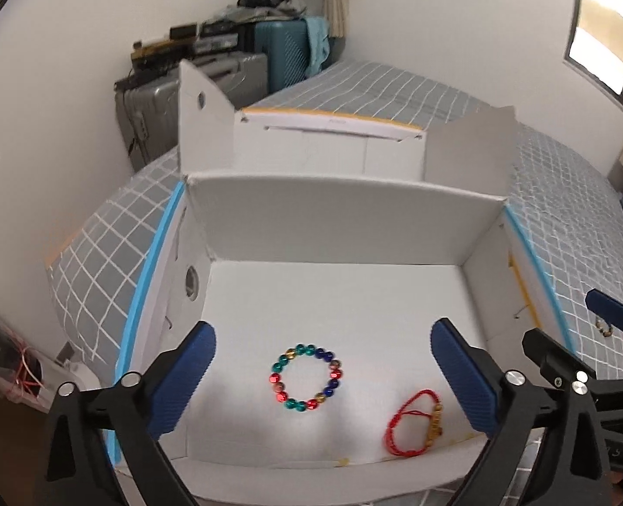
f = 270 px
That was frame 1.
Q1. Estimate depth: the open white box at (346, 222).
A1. approximately 10 inches

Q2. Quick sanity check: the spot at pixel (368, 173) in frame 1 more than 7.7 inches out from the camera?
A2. yep

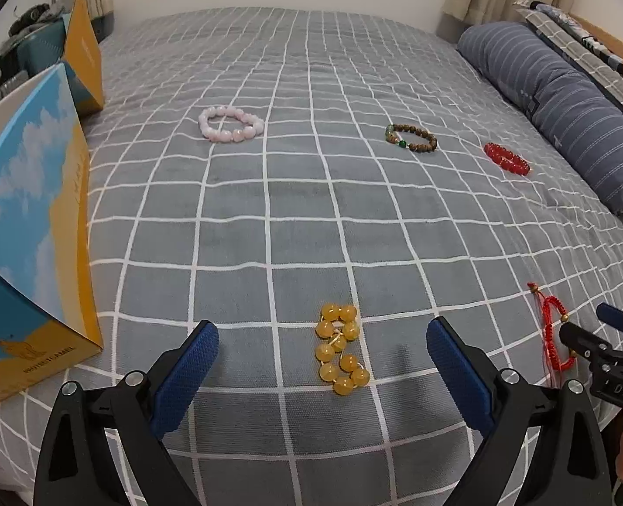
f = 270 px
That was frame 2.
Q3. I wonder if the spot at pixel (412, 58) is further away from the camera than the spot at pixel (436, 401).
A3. yep

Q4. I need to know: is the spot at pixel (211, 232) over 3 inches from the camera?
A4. yep

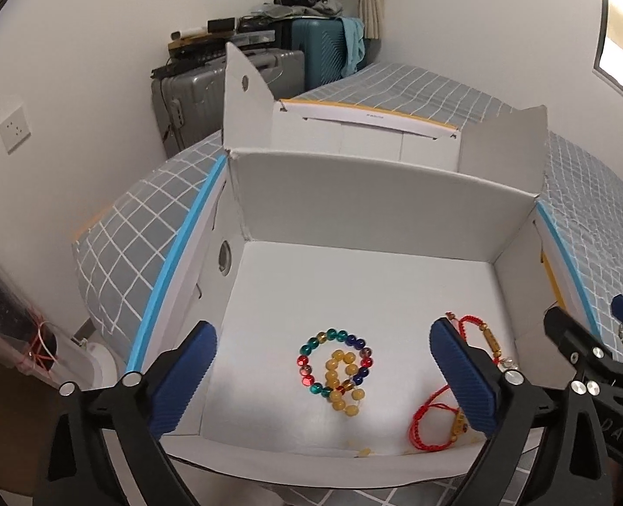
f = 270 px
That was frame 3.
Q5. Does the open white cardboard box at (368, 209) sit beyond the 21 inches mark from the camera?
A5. nope

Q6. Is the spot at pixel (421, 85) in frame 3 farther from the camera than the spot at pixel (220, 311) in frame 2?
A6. yep

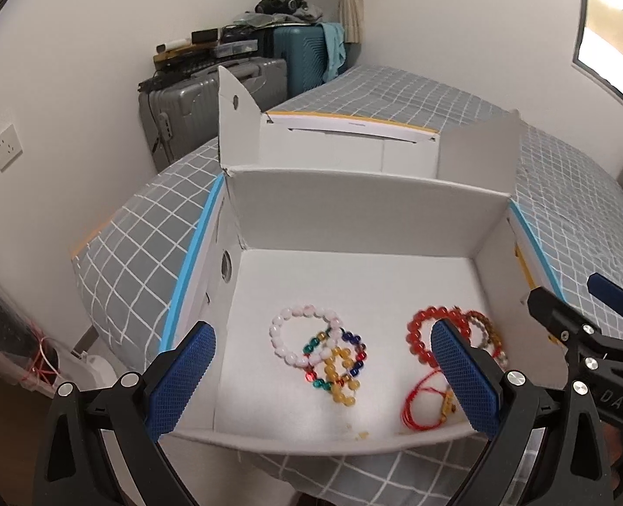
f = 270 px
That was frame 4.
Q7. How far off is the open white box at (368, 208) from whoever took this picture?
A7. approximately 11 inches

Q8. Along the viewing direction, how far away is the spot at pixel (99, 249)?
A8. approximately 13 inches

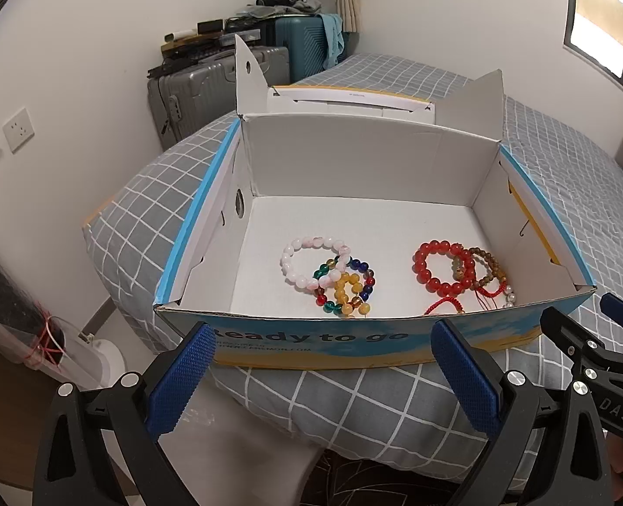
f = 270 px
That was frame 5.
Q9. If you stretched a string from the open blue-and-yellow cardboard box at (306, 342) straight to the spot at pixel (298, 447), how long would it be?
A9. approximately 26 inches

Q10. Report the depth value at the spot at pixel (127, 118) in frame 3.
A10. approximately 23 inches

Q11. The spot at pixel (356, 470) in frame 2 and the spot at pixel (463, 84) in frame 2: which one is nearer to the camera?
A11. the spot at pixel (356, 470) in frame 2

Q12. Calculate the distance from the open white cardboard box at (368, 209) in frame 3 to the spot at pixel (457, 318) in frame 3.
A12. approximately 6 inches

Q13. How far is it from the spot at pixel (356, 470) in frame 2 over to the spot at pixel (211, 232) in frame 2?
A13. approximately 7 inches

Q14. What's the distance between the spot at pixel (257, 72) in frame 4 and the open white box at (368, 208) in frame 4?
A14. approximately 26 inches

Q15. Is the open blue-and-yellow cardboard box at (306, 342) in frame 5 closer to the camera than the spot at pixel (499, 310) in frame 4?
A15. yep

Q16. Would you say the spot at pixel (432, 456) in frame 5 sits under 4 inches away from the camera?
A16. nope

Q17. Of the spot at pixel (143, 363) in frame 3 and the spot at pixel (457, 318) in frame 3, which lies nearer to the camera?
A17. the spot at pixel (143, 363) in frame 3

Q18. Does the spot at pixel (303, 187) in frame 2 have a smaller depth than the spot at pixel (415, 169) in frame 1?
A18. yep

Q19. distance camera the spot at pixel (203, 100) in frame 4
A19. approximately 22 inches

